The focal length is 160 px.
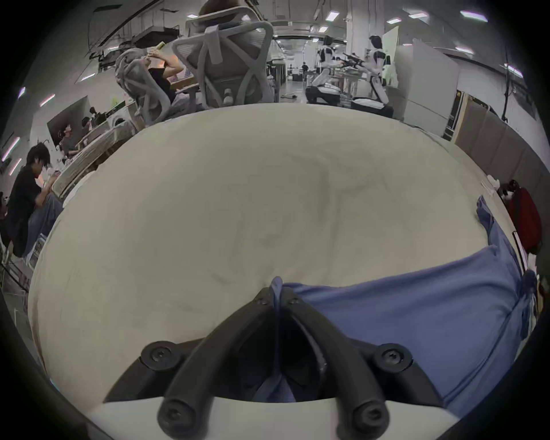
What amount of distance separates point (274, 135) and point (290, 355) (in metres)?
0.379

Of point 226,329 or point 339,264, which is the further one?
point 339,264

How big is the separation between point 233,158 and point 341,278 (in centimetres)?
25.8

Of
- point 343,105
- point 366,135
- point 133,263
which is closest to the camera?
point 133,263

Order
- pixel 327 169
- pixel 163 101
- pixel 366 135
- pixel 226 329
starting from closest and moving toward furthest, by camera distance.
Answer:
pixel 226 329
pixel 327 169
pixel 366 135
pixel 163 101

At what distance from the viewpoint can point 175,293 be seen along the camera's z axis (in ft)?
0.414

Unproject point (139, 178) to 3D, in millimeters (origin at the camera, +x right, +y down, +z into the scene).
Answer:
(-300, -92, 270)

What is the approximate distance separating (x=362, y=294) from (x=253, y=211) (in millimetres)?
143

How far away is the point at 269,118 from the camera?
44.0cm

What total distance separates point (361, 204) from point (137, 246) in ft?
0.969

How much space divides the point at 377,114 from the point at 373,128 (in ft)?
7.675

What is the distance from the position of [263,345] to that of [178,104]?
145.8cm

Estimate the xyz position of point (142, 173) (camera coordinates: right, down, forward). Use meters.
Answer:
(-0.307, -0.110, 0.286)

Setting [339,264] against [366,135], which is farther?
[366,135]

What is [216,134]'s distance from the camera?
372mm

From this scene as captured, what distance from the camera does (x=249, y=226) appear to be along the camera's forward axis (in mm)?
175

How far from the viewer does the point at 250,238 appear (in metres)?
0.166

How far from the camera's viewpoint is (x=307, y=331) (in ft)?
0.209

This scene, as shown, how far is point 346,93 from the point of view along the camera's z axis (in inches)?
99.44

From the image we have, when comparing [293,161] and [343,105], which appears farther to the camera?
[343,105]

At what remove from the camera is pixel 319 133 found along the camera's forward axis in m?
0.349

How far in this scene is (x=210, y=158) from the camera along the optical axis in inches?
11.25

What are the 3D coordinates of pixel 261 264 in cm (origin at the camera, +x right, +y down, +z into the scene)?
(-1.3, 4.1, 14.6)
